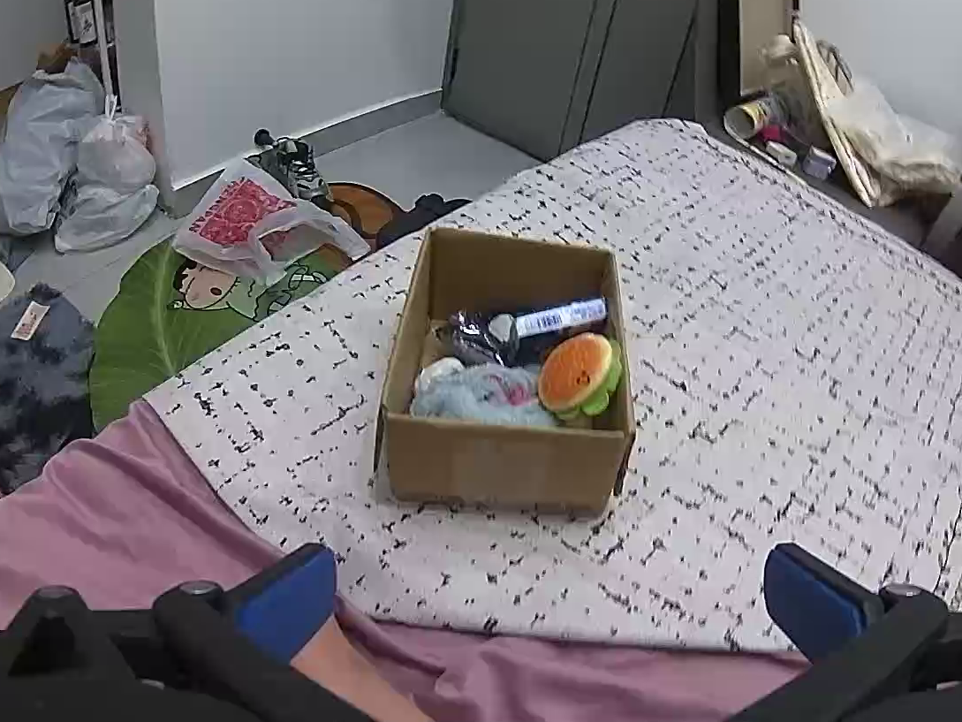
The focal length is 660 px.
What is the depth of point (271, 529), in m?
0.39
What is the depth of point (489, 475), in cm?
40.9
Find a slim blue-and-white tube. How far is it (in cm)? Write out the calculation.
Position in the image: (560, 314)
Endpoints: (514, 326), (606, 309)
Size in the image = √((606 − 514)² + (326 − 309)²) = 94 px
Real size ≈ 6.9 cm
Depth = focal length × real size ÷ size in the image = 660 × 6.9 ÷ 94 = 48.4 cm
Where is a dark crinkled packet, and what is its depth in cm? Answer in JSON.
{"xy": [481, 333], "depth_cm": 47.9}
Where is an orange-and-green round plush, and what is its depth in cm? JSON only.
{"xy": [579, 373], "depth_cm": 41.6}
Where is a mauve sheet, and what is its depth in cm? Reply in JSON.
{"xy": [145, 520], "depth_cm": 37.2}
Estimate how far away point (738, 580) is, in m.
0.43
